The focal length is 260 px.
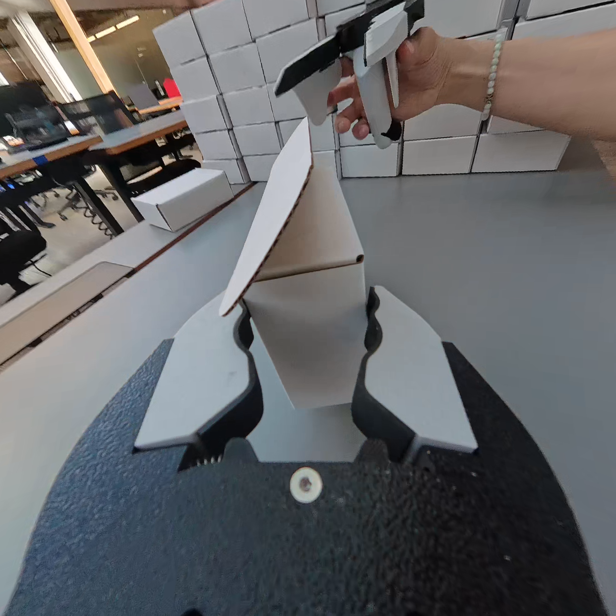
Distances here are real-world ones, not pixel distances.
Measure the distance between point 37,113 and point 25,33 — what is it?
172.04 inches

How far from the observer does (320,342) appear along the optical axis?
0.13m

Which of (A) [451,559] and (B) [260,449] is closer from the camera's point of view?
(A) [451,559]

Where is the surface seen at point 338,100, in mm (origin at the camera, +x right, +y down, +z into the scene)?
(35, -240, 299)

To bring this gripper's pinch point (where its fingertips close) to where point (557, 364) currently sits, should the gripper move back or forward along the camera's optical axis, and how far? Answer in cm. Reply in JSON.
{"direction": "forward", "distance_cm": 4.1}

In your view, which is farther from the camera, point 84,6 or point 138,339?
point 84,6

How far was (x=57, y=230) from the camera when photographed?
2.92 metres

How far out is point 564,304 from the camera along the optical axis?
21.8 centimetres

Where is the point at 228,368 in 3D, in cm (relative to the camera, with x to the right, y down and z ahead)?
(-2.4, 1.8, 7.8)

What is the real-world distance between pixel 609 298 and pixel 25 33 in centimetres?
885.1

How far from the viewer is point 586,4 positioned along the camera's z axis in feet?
0.88

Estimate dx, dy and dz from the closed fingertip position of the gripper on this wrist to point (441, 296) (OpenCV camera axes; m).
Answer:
(0.129, 0.000, 0.107)

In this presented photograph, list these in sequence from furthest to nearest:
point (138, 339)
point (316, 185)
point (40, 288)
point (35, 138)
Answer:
point (35, 138) → point (40, 288) → point (138, 339) → point (316, 185)

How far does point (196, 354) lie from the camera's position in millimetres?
83

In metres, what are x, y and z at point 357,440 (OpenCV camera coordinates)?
(0.033, 0.089, 0.173)

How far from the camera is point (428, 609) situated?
36 mm

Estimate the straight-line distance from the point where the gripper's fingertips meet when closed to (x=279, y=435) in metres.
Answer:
0.11

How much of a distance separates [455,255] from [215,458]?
1.002 ft

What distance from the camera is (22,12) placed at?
186.33 inches

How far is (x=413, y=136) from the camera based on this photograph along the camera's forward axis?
41.4 cm

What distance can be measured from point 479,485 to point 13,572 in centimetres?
26.7

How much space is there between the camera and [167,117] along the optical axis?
6.604 feet

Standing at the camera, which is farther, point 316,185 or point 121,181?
point 121,181

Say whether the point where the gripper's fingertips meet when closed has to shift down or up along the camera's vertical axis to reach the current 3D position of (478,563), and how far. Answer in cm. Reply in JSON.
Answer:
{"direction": "down", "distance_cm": 5.0}

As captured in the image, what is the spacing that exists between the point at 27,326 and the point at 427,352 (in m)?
0.49

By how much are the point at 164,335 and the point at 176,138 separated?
6.803 feet

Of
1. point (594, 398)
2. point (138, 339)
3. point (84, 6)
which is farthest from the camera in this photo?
point (84, 6)
